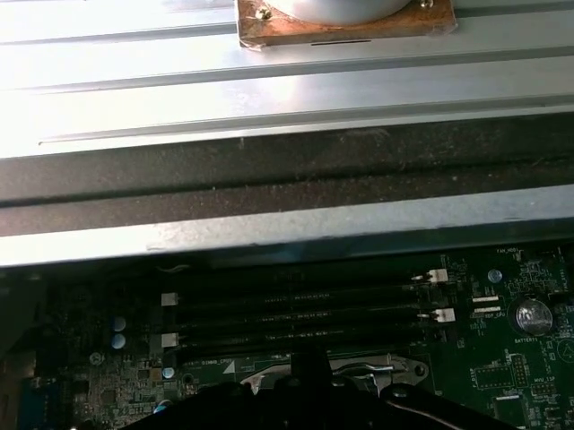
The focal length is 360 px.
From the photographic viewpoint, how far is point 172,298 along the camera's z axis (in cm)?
18.3

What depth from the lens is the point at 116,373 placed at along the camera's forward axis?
0.632 feet

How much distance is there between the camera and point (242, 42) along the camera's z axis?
0.255 metres

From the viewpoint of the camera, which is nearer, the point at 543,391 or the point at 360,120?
the point at 543,391

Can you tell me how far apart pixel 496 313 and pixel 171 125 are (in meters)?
0.238

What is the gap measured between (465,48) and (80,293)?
0.308 m

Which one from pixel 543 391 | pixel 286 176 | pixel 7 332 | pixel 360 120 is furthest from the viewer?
pixel 360 120

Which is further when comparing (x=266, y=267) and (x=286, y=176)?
(x=266, y=267)

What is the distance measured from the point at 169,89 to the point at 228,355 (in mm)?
187

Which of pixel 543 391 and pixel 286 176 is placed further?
pixel 543 391

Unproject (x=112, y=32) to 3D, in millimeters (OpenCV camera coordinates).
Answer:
(-132, -141, 265)

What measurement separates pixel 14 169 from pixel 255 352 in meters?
0.161

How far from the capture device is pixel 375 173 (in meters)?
0.060

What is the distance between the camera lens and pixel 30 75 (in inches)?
10.14

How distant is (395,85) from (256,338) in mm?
196

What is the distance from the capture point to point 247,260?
19.8 cm

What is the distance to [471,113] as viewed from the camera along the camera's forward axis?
248 mm

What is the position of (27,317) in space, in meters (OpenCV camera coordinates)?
(-0.116, 0.044, 0.156)

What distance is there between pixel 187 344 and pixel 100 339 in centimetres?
5.1

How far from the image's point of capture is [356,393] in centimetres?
10.3

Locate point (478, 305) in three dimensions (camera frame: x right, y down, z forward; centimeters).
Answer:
(10.9, 4.9, 20.1)

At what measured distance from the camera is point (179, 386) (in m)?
0.191

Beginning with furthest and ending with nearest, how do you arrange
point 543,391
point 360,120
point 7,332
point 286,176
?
point 360,120, point 543,391, point 7,332, point 286,176
